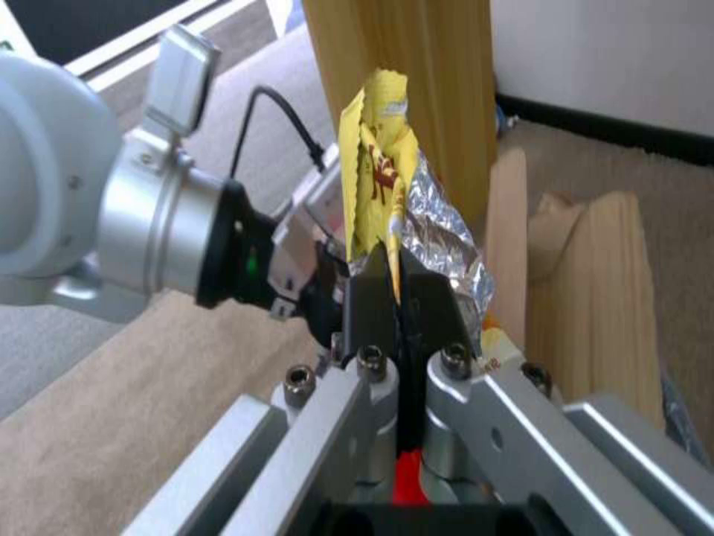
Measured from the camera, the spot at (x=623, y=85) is 883 millimeters away.
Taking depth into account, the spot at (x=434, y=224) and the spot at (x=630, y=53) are 998 millimeters apart.
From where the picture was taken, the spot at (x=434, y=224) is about 142 millimeters away.
